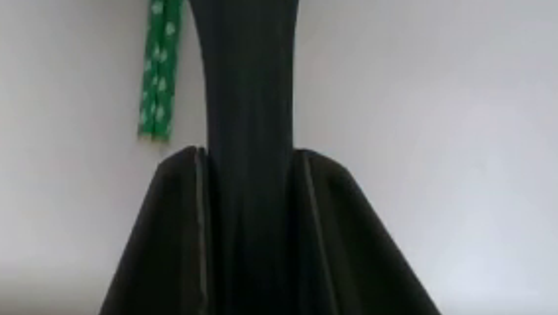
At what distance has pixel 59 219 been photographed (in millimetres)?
259

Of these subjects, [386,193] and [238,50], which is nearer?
[238,50]

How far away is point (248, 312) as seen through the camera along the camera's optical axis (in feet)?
0.359

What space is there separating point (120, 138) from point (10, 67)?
51 mm

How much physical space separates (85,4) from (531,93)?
171 millimetres

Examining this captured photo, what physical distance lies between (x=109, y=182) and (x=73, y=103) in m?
0.034

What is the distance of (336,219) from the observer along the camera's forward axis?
0.107 meters

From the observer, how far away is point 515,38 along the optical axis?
9.77 inches

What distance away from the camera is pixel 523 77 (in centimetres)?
25.0

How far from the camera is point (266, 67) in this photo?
0.373 feet

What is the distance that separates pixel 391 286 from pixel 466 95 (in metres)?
0.169

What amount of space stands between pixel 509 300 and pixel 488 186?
5.1 centimetres

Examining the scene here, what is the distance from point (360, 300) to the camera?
0.304ft

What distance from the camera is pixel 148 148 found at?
25.2 centimetres

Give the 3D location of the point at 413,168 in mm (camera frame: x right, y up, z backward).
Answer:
(51, -4, -256)

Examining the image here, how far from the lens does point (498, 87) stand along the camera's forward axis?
25.1 cm

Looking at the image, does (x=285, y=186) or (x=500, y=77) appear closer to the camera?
(x=285, y=186)

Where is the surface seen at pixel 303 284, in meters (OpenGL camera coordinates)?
(0.004, -0.021, -0.108)

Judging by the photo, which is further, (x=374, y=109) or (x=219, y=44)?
(x=374, y=109)

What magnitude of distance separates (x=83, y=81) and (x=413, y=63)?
0.126m

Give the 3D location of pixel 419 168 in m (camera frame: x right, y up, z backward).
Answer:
(0.053, -0.004, -0.256)
